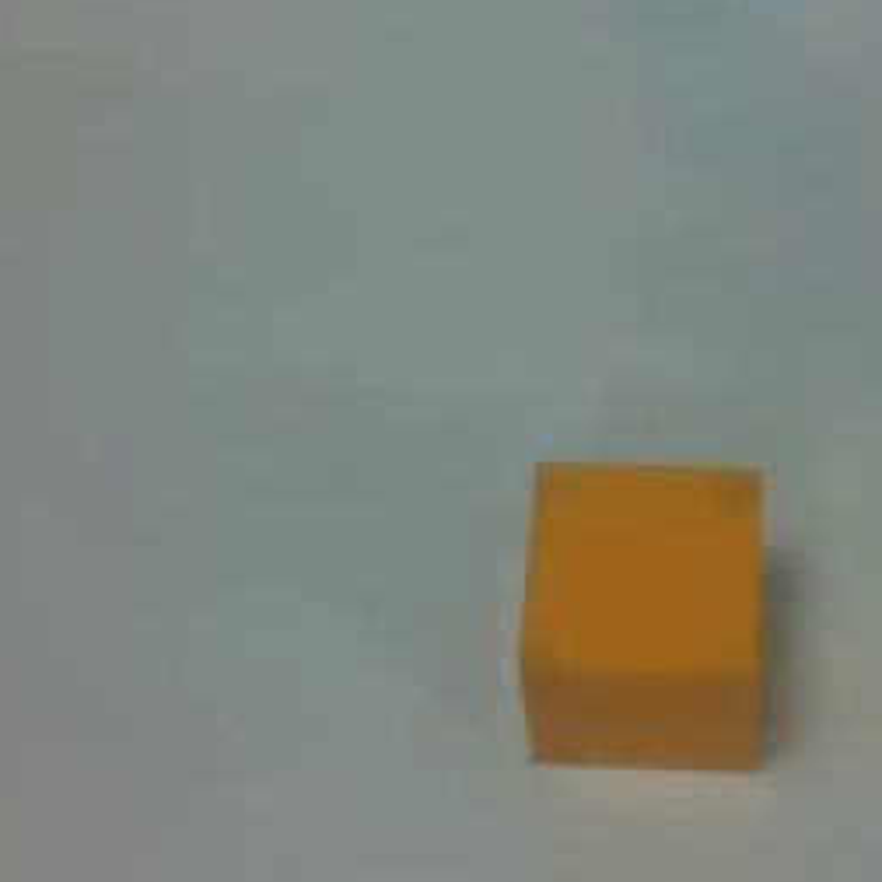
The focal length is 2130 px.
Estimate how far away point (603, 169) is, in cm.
46.6
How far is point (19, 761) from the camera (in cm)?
38.6
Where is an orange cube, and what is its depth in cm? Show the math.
Position in the image: (642, 614)
Endpoints: (637, 768), (649, 467)
Span in the image = sqrt((649 - 637)^2 + (768 - 467)^2) = 301 px
True span ≈ 5.4 cm
Distance from the camera = focal length * true span / span in the image = 2130 * 5.4 / 301 = 38.2 cm
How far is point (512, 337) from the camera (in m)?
0.439
